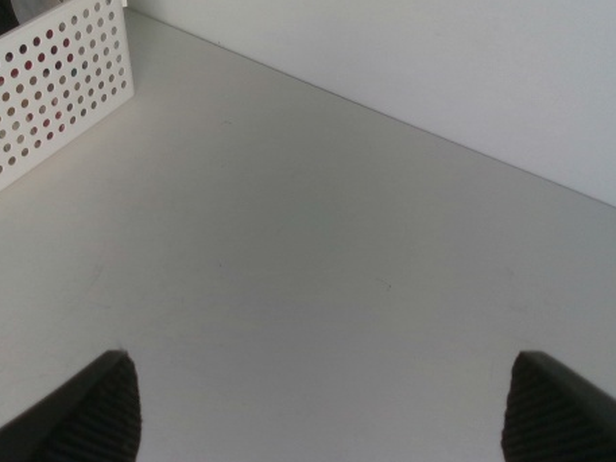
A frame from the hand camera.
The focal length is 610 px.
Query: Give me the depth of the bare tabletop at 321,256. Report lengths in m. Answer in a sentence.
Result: I'd estimate 0.560 m.
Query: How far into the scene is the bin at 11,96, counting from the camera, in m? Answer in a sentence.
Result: That's 0.543 m.
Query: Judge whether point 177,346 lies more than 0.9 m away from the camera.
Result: nope
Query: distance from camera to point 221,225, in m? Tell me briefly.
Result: 0.583 m, roughly.
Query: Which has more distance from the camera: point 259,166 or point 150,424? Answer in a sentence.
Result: Point 259,166 is the more distant one.
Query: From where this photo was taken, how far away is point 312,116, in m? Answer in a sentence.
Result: The depth is 0.705 m.
